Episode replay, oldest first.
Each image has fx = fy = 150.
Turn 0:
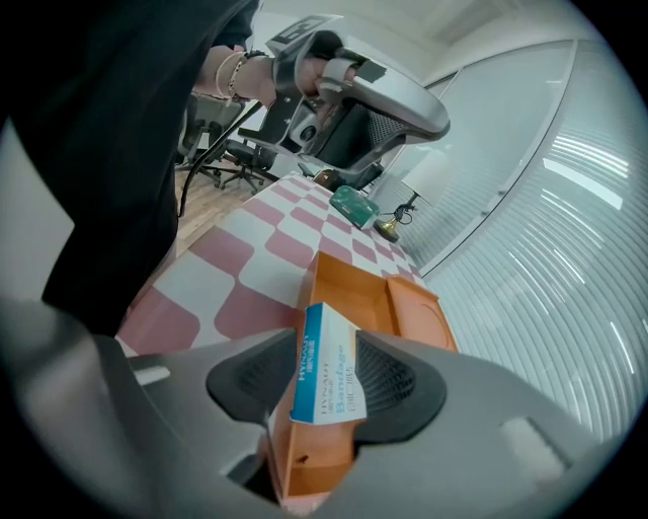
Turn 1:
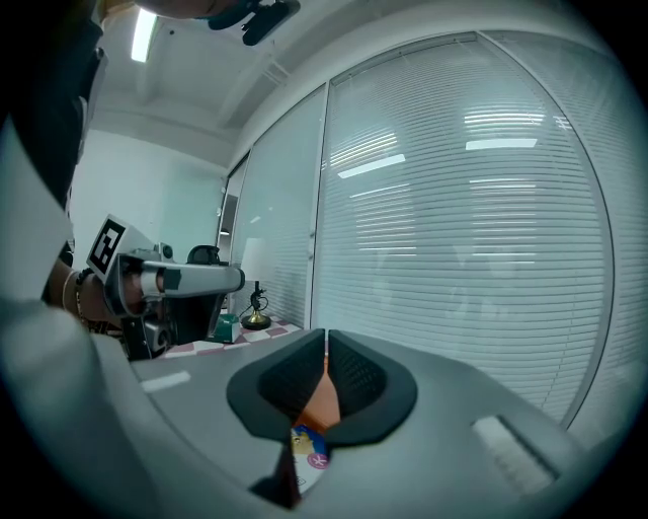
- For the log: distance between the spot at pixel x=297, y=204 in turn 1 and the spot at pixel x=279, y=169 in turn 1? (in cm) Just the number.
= 38.4
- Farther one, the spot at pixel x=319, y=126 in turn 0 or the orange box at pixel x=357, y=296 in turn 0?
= orange box at pixel x=357, y=296 in turn 0
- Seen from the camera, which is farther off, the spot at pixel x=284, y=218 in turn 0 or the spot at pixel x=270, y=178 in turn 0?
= spot at pixel x=270, y=178 in turn 0
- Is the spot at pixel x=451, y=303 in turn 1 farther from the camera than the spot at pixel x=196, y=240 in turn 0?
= yes
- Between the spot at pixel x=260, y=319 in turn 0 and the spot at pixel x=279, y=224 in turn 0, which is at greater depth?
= spot at pixel x=279, y=224 in turn 0
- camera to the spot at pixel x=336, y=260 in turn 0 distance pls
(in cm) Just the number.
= 21.3
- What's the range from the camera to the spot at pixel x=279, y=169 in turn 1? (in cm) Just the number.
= 91.9
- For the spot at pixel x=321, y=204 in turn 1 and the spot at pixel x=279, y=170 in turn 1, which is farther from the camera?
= spot at pixel x=279, y=170 in turn 1
